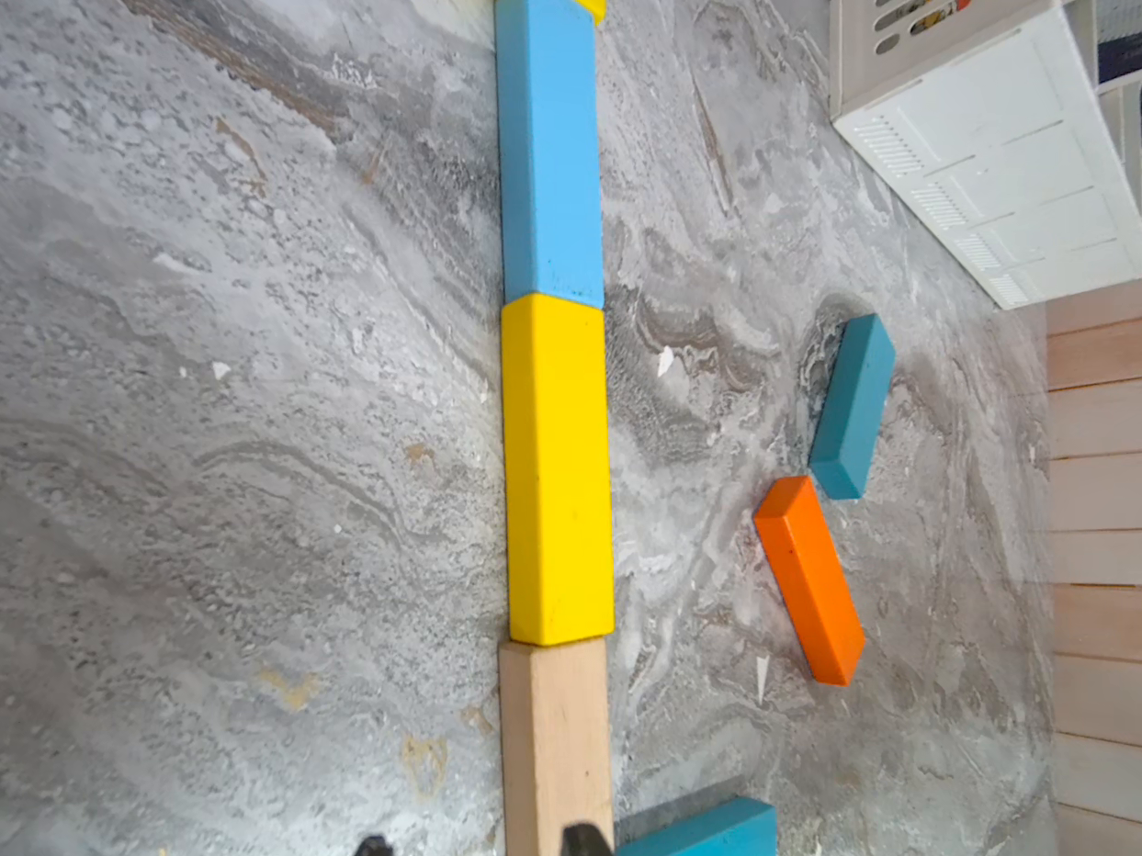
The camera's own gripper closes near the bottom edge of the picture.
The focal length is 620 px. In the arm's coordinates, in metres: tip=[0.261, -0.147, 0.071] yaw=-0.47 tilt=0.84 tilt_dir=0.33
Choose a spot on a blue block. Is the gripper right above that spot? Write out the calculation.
Blue block: at (548, 132)
Spot straight below the gripper: (324, 758)
Gap right in the picture ≈ 0.053 m
Gap up in the picture ≈ 0.154 m
Picture right, in the arm's axes = (cos(yaw), sin(yaw)) = (cos(-0.47), sin(-0.47)) = (0.892, -0.453)
Picture up, in the arm's axes = (-sin(yaw), cos(yaw)) = (0.453, 0.892)
Move = gap right × picture right + gap up × picture up = 0.053 × (0.892, -0.453) + 0.154 × (0.453, 0.892) = (0.117, 0.113) m
New position = tip + move = (0.261, -0.147) + (0.117, 0.113) = (0.378, -0.034) m
Length of the move = √(0.117² + 0.113²) = 0.163 m
Lined up (within 0.02 m)? 0.163 ≥ 0.02, so no
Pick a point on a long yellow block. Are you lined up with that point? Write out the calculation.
Long yellow block: at (554, 332)
Spot straight below the gripper: (324, 758)
Gap right in the picture ≈ 0.057 m
Gap up in the picture ≈ 0.101 m
Picture right, in the arm's axes = (cos(yaw), sin(yaw)) = (cos(-0.47), sin(-0.47)) = (0.892, -0.453)
Picture up, in the arm's axes = (-sin(yaw), cos(yaw)) = (0.453, 0.892)
Move = gap right × picture right + gap up × picture up = 0.057 × (0.892, -0.453) + 0.101 × (0.453, 0.892) = (0.097, 0.064) m
New position = tip + move = (0.261, -0.147) + (0.097, 0.064) = (0.358, -0.083) m
Length of the move = √(0.097² + 0.064²) = 0.116 m
Lined up (within 0.02 m)? 0.116 ≥ 0.02, so no
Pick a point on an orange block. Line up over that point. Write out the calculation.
Orange block: at (793, 526)
Spot straight below the gripper: (324, 758)
Gap right in the picture ≈ 0.193 m
Gap up in the picture ≈ 0.055 m
Picture right, in the arm's axes = (cos(yaw), sin(yaw)) = (cos(-0.47), sin(-0.47)) = (0.892, -0.453)
Picture up, in the arm's axes = (-sin(yaw), cos(yaw)) = (0.453, 0.892)
Move = gap right × picture right + gap up × picture up = 0.193 × (0.892, -0.453) + 0.055 × (0.453, 0.892) = (0.197, -0.038) m
New position = tip + move = (0.261, -0.147) + (0.197, -0.038) = (0.458, -0.185) m
Length of the move = √(0.197² + (-0.038)²) = 0.201 m
Lined up to begin with (within 0.02 m)? 0.201 ≥ 0.02, so no
